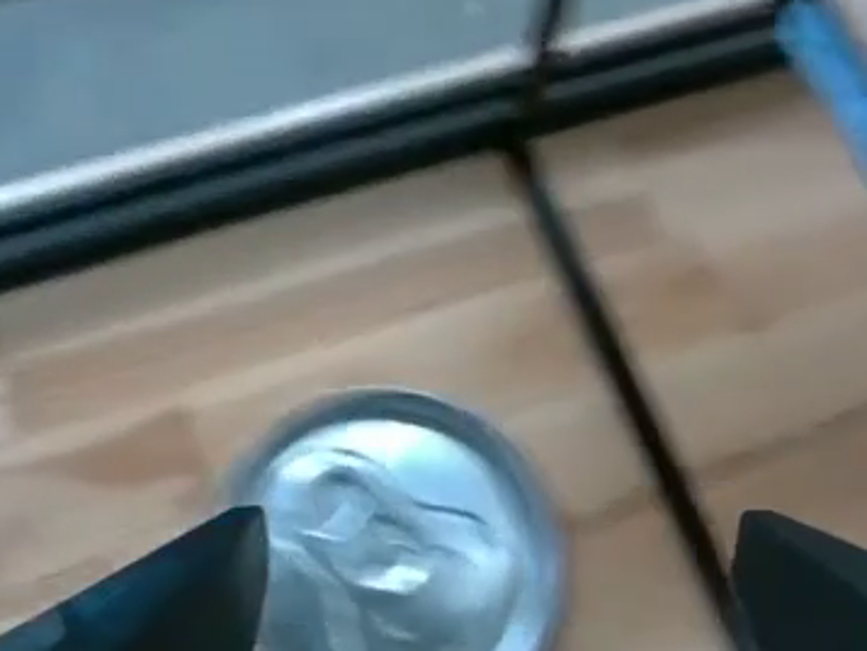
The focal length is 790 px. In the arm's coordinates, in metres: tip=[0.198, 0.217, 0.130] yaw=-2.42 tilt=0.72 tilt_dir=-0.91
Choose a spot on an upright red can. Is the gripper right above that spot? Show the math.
Upright red can: at (389, 567)
Where the gripper would land: (493, 559)
Offset right in the picture: about -0.016 m
Offset up in the picture: about 0.000 m
Picture right, in the arm's axes = (cos(yaw), sin(yaw)) = (cos(-2.42), sin(-2.42)) = (-0.751, -0.661)
Picture up, in the arm's axes = (-sin(yaw), cos(yaw)) = (0.661, -0.751)
Move = offset right * picture right + offset up * picture up = -0.016 * (-0.751, -0.661) + 0.000 * (0.661, -0.751) = (0.012, 0.011) m
New position = tip + move = (0.198, 0.217) + (0.012, 0.011) = (0.210, 0.228) m
Length of the move = sqrt(0.012^2 + 0.011^2) = 0.016 m
Lined up (within 0.02 m)? 0.016 < 0.02, so yes
